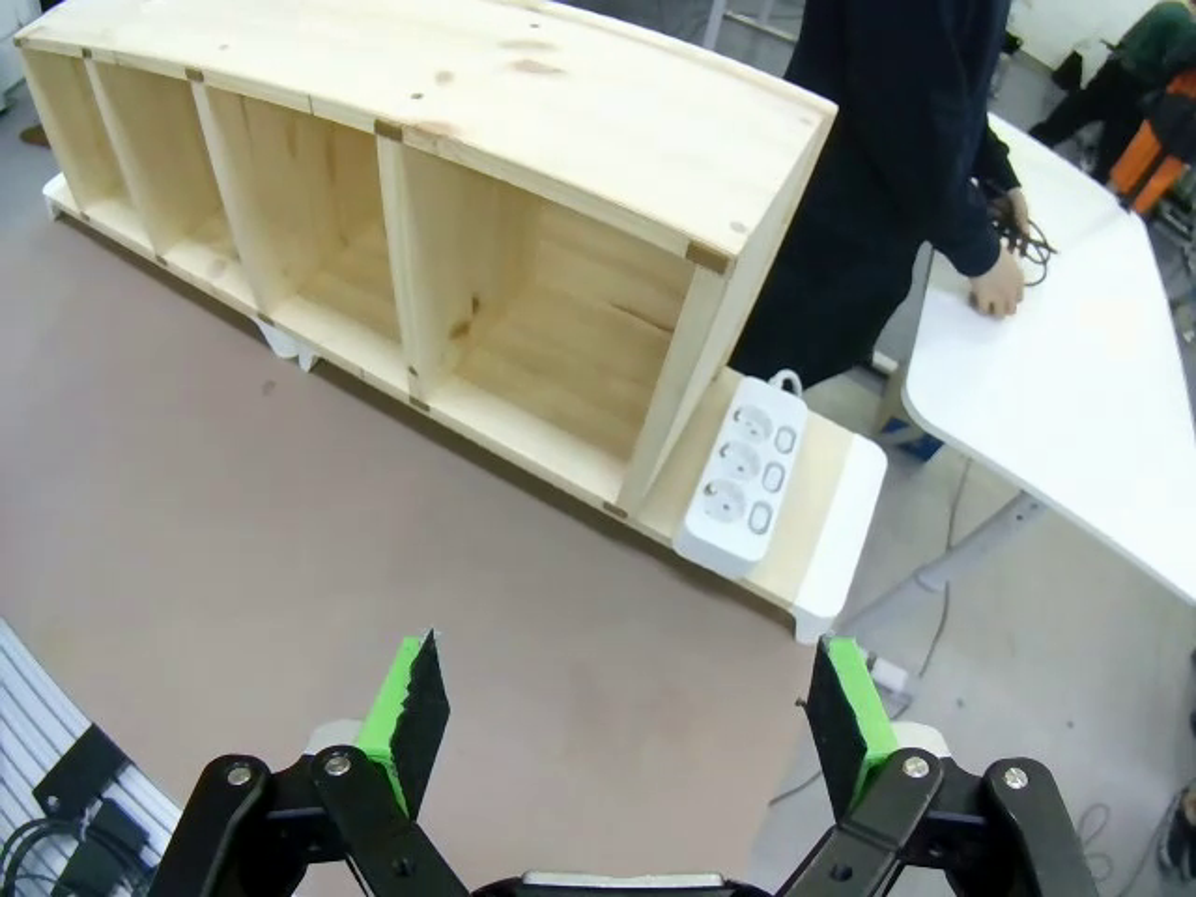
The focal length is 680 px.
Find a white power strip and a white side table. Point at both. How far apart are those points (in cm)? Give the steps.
White power strip: at (748, 468), depth ≈ 54.7 cm
White side table: at (1103, 412), depth ≈ 83.1 cm
Offset across the image ≈ 65.7 cm
Depth offset = 83.1 − 54.7 = 28.4 cm
Distance = √(offset across the image² + depth offset²) = √(65.7² + 28.4²) = 71.6 cm
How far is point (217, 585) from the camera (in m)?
0.516
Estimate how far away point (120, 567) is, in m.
0.504
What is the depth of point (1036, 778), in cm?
8.1
